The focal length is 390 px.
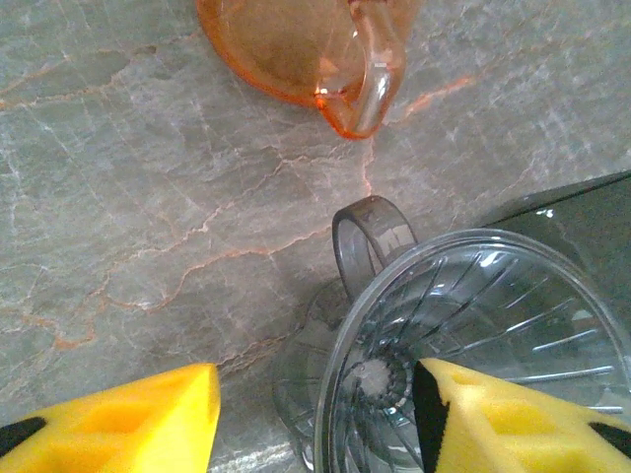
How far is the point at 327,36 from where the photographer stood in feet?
0.670

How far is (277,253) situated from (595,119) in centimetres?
22.9

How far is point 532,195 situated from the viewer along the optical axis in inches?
8.81

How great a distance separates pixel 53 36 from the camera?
6.57 inches

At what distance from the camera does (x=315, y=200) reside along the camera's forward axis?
0.186 m

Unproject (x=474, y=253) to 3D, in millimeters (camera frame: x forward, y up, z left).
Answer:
(112, -5, -48)

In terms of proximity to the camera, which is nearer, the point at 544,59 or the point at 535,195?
the point at 535,195

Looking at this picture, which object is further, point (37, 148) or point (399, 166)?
point (399, 166)

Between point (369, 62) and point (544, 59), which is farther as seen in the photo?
point (544, 59)

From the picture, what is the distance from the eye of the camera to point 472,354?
0.140 m

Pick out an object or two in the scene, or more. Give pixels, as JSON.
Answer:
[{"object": "clear dripper", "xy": [473, 297]}]

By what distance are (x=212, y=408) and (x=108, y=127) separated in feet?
0.436

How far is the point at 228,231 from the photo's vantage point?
17.2 centimetres

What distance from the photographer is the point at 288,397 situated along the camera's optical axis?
16.6 cm

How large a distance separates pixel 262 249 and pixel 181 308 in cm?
4.2

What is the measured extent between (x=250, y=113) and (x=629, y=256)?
240 mm

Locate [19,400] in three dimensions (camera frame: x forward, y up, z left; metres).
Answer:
(0.140, -0.060, 0.107)

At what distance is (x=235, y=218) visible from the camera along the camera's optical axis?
6.86 inches
